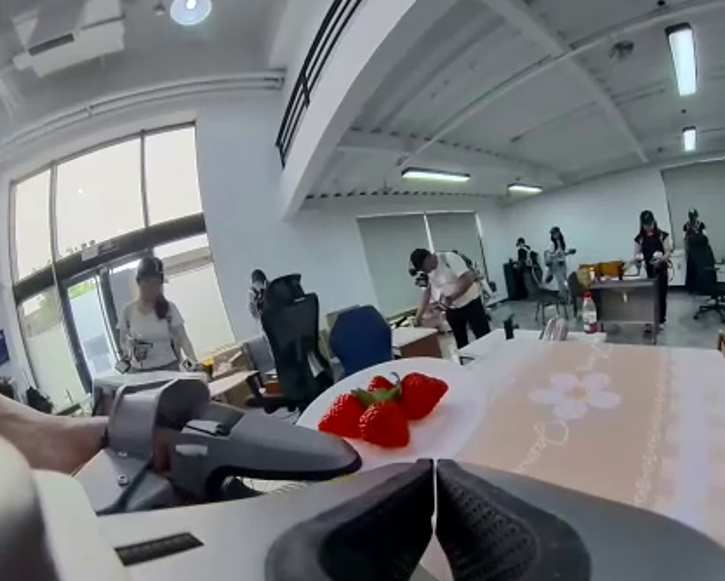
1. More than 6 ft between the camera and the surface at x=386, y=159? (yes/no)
yes
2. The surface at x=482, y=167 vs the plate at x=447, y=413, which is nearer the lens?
plate at x=447, y=413
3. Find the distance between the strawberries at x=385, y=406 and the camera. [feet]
0.5
